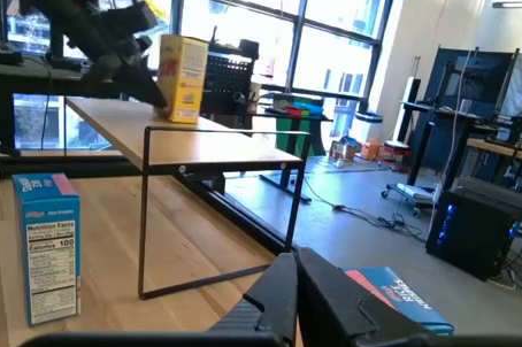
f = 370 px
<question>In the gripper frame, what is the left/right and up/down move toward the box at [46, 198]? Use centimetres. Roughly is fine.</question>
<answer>left by 19 centimeters; down by 5 centimeters</answer>
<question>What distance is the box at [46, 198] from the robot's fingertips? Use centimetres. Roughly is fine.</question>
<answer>around 27 centimeters</answer>
